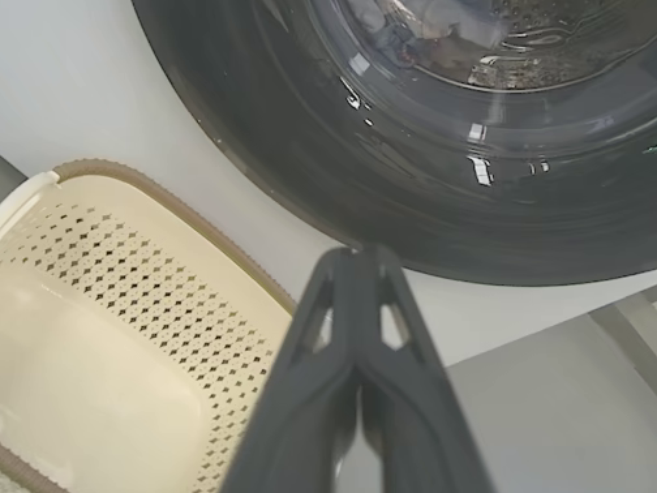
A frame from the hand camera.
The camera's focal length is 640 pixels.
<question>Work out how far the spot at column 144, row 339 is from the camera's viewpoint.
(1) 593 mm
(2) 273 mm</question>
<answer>1</answer>
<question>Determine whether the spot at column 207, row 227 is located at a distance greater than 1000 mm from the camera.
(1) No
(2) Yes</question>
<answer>1</answer>
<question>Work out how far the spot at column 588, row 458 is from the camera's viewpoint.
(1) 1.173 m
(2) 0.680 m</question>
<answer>1</answer>
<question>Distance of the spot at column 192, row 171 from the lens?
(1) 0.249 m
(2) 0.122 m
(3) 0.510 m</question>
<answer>3</answer>
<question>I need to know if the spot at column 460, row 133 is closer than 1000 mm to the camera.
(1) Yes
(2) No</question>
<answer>1</answer>
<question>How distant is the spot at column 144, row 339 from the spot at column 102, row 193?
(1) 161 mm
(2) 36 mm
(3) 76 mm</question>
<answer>1</answer>
